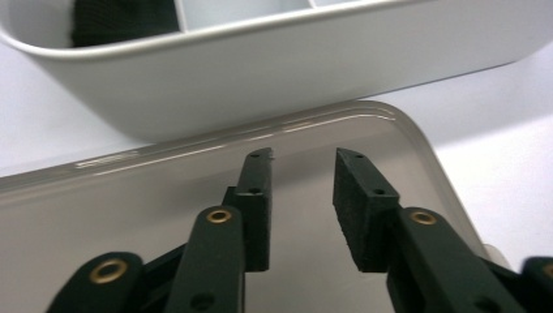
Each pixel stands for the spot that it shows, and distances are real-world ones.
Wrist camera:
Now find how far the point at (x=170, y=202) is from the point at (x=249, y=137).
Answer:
~2.2 inches
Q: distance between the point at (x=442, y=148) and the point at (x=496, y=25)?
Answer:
That's roughly 2.7 inches.
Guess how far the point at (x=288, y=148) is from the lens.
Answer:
Roughly 6.5 inches from the viewpoint.
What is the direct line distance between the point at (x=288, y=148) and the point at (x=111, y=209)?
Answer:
Somewhere around 4.0 inches.
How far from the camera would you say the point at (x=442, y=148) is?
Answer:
Approximately 6.7 inches.
